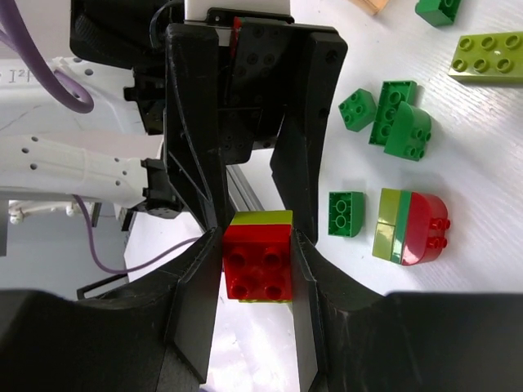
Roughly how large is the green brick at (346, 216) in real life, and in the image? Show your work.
Physical size ≈ 4.9 cm
Edge pixels: (346, 237), (347, 191)
Size in pixels = √((347 − 346)² + (237 − 191)²) = 46 px
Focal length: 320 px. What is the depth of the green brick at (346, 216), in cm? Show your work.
Distance from the camera = focal length × physical size / size in pixels = 320 × 4.9 / 46 = 34.1 cm
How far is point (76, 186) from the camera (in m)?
0.427
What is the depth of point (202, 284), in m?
0.098
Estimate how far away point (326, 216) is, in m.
0.382
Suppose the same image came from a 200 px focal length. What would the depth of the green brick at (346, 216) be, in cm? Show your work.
Distance from the camera = focal length × physical size / size in pixels = 200 × 4.9 / 46 = 21.3 cm
